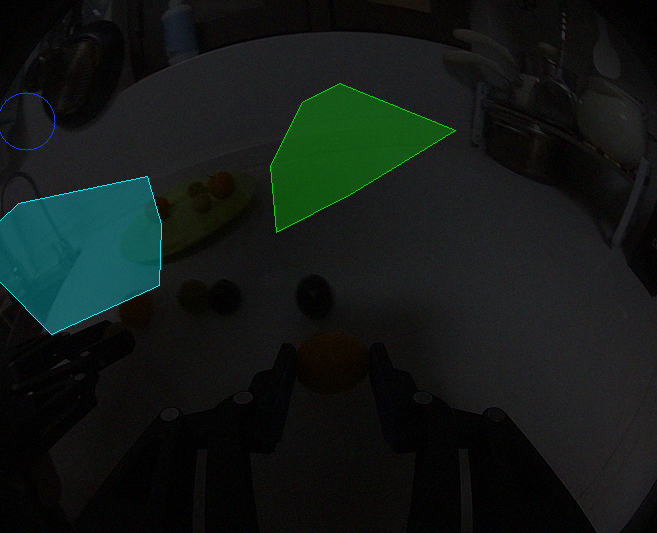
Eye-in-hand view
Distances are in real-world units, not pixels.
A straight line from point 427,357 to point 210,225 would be 26 cm long.
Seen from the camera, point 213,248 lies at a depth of 25 cm.
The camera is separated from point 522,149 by 33 cm.
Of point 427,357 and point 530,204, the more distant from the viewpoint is point 530,204.
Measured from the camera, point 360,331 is 17 cm away.
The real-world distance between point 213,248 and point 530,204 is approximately 44 cm.
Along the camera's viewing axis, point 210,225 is 27 cm out.
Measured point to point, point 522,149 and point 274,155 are 47 cm apart.
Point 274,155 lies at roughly 41 cm from the camera.
